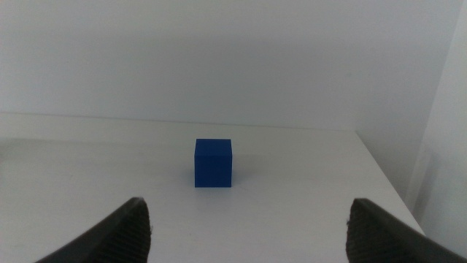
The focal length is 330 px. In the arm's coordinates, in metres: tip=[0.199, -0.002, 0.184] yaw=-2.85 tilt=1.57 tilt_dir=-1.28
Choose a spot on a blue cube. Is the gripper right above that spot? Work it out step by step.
Blue cube: at (212, 162)
Going straight down, the gripper lands: below the image
Error right in the image ≈ -0.031 m
Error up in the image ≈ 0.294 m
Image right, in the arm's axes = (cos(yaw), sin(yaw)) = (cos(-2.85), sin(-2.85)) = (-0.958, -0.287)
Image up, in the arm's axes = (-sin(yaw), cos(yaw)) = (0.287, -0.958)
Move = error right × image right + error up × image up = -0.031 × (-0.958, -0.287) + 0.294 × (0.287, -0.958) = (0.114, -0.273) m
Target = tip + move = (0.199, -0.002) + (0.114, -0.273) = (0.313, -0.275) m
Distance to move = √(0.114² + (-0.273)²) = 0.296 m
Lined up (within 0.02 m)? 0.296 ≥ 0.02, so no
